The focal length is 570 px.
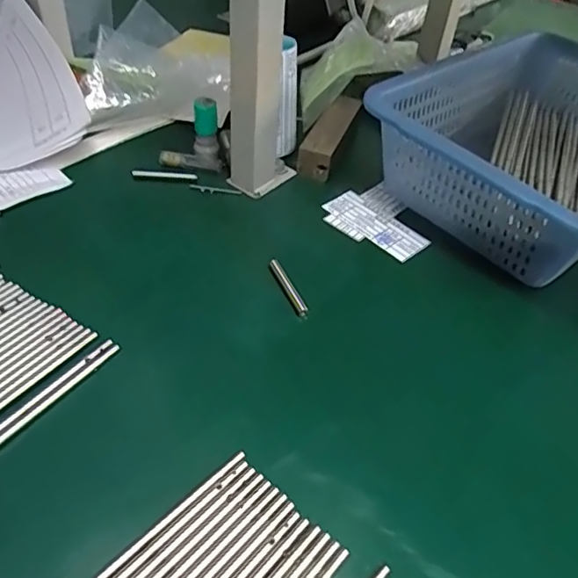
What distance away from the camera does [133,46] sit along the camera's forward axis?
578 mm

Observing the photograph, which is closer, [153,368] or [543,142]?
[153,368]

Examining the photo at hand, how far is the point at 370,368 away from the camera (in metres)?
0.412

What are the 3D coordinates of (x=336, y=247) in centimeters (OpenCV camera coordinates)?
(4.1, -3.6, 48.9)

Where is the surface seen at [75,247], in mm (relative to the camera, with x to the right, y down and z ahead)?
(-171, -34, 460)

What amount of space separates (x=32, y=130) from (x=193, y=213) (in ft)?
0.606

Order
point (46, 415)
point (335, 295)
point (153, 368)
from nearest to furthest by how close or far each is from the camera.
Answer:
point (46, 415) → point (153, 368) → point (335, 295)

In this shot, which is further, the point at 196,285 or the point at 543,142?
the point at 543,142

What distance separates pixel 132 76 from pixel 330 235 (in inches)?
10.44

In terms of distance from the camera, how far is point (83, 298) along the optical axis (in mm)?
409

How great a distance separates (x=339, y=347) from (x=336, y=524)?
0.138m

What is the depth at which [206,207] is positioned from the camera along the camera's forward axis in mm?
512

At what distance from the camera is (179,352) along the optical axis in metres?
0.398

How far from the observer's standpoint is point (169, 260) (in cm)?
45.3

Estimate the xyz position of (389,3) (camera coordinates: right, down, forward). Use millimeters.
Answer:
(148, -418, 838)

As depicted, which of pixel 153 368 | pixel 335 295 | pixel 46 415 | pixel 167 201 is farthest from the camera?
pixel 167 201

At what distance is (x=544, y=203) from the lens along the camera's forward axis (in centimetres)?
38.9

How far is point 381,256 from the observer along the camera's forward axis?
48.4cm

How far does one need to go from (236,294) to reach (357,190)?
0.178m

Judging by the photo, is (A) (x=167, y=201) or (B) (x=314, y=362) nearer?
(B) (x=314, y=362)

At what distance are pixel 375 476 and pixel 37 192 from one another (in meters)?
0.377

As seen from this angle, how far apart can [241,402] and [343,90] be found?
365mm

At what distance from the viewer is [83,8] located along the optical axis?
2.308 ft
